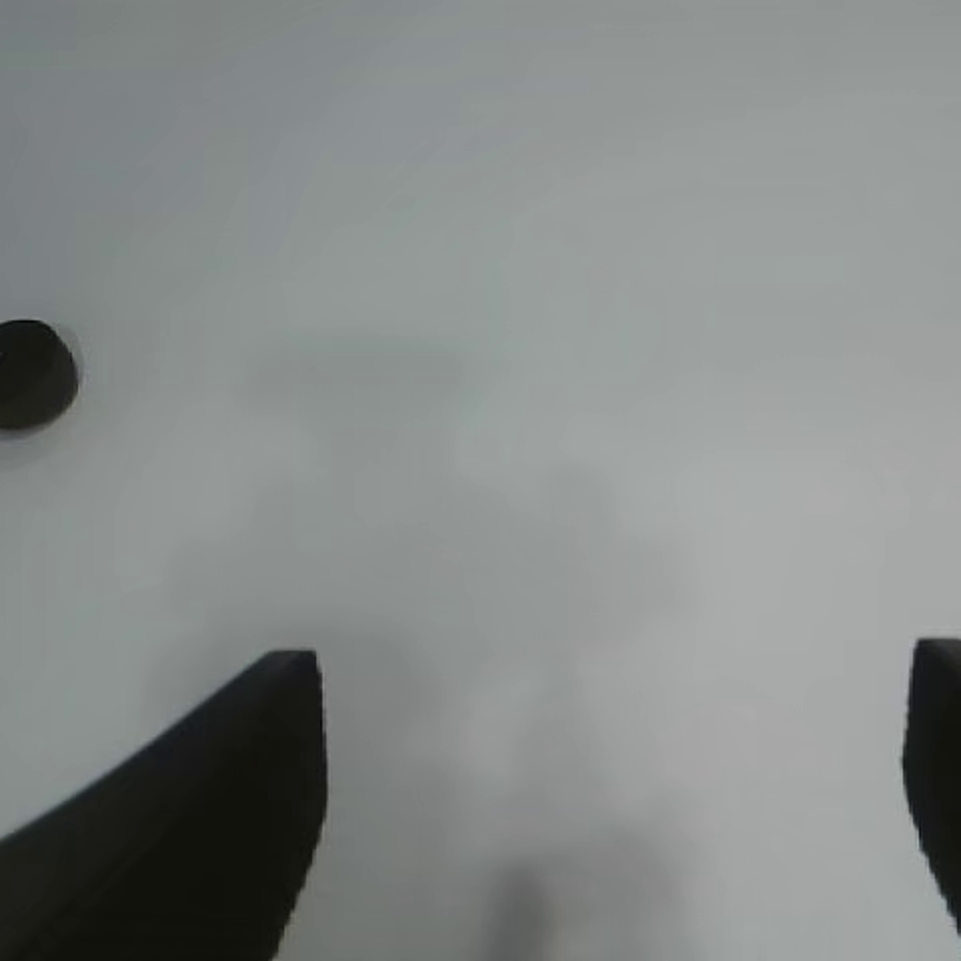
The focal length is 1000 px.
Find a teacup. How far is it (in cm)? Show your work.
Pixel: (13, 377)
Endpoints: (14, 321), (14, 431)
Size in pixels = 431 - 321 = 110 px
Actual size ≈ 4.3 cm
Depth = focal length · actual size / size in pixels = 1000 · 4.3 / 110 = 39.1 cm
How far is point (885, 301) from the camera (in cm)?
43.0
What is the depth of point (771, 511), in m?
0.380
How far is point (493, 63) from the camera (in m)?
0.524
